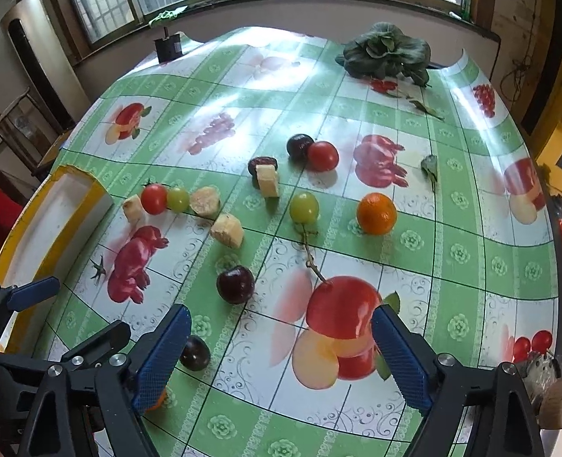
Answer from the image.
Prompt: Distance of the spot at x=398, y=164 from the lens?
Response: 9.9 inches

Prompt: Estimate the camera's range to the spot at x=410, y=309.
Response: 6.7 inches

Prompt: how about the spot at x=417, y=346, is it farther than 1.2 inches from the camera
Response: yes

Prompt: What distance separates the spot at x=265, y=319 from the camera?
Response: 7.1 inches

Prompt: Would you say the spot at x=443, y=350 or the spot at x=225, y=197 is farther from the camera?
Response: the spot at x=225, y=197

Prompt: what depth is the spot at x=380, y=37 at
Response: 12.5 inches

